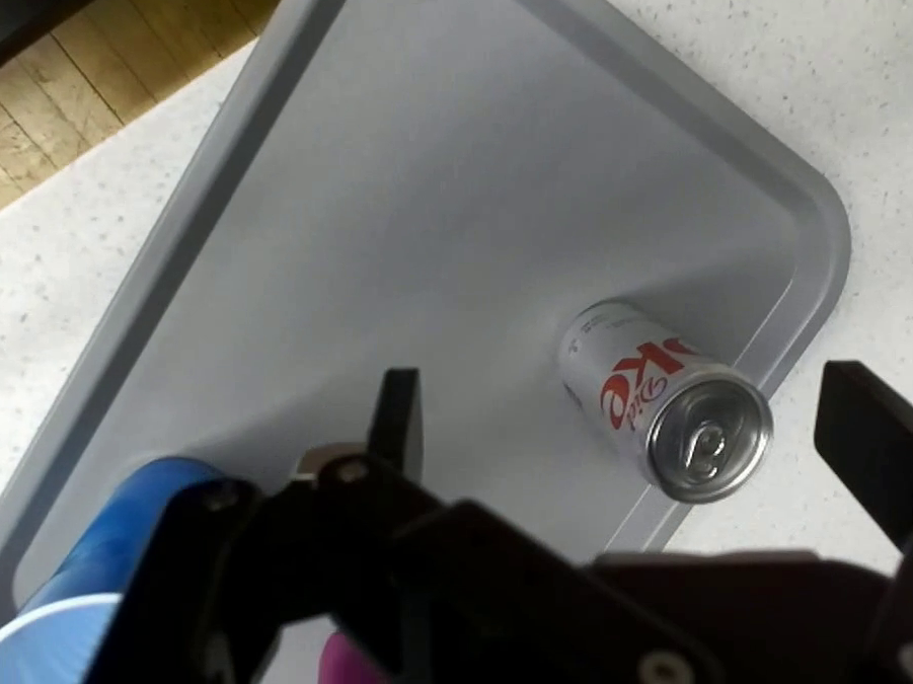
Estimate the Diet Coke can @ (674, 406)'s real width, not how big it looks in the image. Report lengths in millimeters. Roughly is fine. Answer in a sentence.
That'd be about 49 mm.

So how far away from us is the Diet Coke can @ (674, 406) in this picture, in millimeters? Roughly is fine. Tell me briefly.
About 278 mm from the camera.

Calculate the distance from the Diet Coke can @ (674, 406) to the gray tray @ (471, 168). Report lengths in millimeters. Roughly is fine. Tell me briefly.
About 142 mm.

